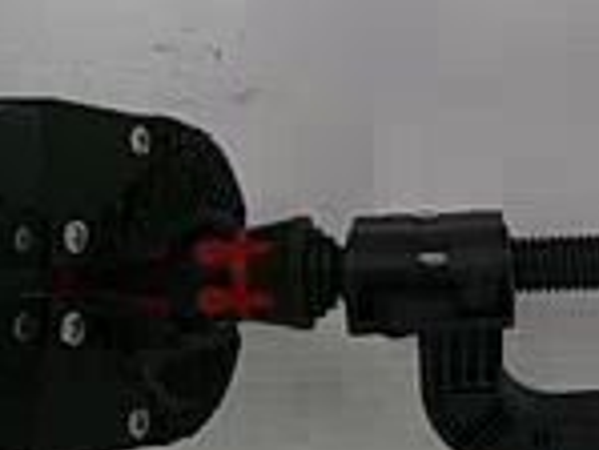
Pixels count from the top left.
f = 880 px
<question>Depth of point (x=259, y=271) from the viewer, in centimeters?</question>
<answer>17.4 cm.</answer>
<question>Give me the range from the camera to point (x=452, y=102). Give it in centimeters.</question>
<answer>23.1 cm.</answer>
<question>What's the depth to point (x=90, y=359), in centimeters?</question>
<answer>16.0 cm.</answer>
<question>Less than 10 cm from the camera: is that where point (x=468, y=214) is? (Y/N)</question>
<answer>N.</answer>
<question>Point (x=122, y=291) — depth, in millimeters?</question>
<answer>167 mm.</answer>
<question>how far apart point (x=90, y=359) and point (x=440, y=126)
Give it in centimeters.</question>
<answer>11.3 cm.</answer>
